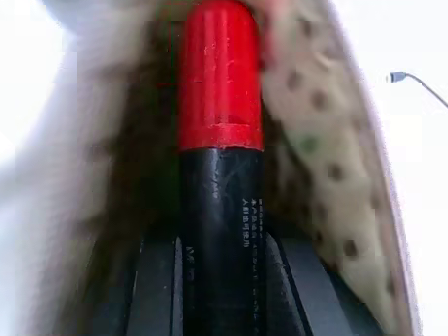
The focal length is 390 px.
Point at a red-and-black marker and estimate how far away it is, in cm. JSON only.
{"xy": [220, 134], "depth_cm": 7.8}
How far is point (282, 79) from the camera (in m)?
0.089
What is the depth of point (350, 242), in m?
0.081
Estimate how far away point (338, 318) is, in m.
0.061
